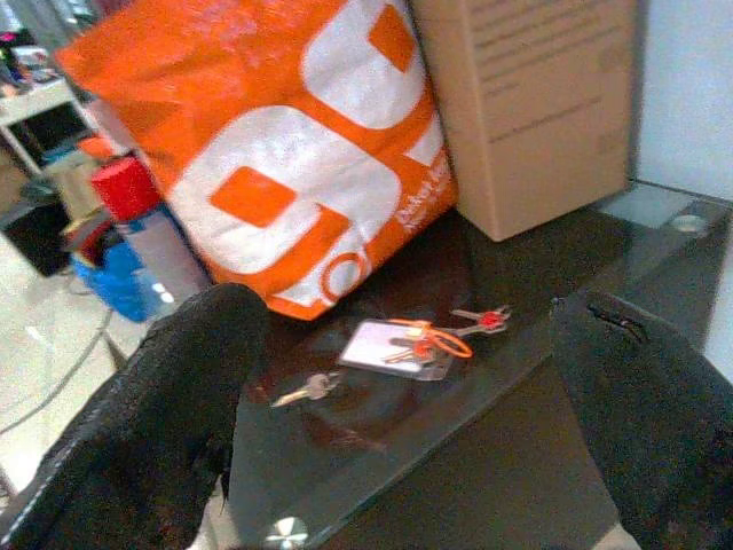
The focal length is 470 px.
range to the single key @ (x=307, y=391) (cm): 43
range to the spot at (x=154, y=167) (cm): 41
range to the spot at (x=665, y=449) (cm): 7
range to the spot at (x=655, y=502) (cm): 7
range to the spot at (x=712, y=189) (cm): 49
